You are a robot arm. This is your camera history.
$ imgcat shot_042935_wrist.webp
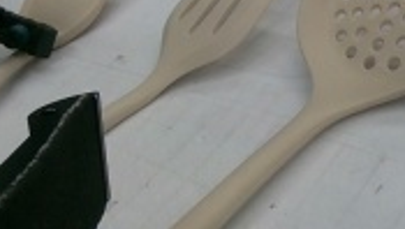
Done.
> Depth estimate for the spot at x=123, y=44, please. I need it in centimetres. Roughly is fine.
~38 cm
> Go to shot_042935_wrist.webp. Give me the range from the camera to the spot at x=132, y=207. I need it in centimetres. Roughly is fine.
~24 cm
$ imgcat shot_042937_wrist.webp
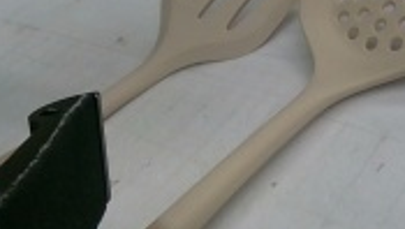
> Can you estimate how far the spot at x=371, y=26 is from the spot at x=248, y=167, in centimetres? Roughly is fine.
~10 cm
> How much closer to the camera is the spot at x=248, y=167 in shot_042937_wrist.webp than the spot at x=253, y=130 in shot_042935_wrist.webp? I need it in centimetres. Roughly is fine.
4 cm
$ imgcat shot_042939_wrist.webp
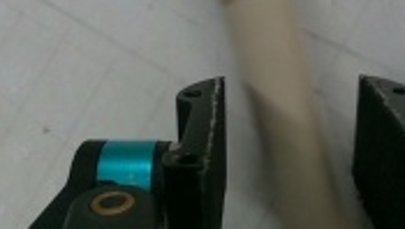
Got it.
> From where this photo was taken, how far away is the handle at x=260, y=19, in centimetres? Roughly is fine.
~12 cm
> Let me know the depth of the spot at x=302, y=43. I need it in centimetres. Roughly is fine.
~12 cm
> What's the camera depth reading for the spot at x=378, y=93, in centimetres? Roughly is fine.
~8 cm
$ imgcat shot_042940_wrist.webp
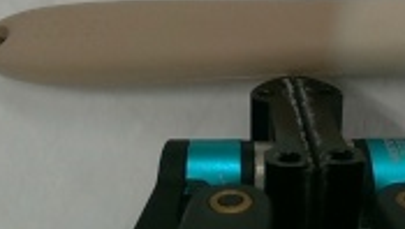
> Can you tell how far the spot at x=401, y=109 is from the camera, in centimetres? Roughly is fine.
~9 cm
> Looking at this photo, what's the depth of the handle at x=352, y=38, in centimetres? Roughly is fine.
~9 cm
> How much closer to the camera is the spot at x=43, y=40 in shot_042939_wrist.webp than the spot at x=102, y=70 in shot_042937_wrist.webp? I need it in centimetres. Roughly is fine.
19 cm
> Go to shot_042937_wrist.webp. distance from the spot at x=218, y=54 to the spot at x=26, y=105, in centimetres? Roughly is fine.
~14 cm
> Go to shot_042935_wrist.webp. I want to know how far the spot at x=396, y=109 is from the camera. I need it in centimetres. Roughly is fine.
~23 cm
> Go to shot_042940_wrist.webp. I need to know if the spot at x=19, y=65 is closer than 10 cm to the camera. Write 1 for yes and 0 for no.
0
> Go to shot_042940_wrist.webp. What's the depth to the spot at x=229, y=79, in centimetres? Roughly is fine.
~11 cm
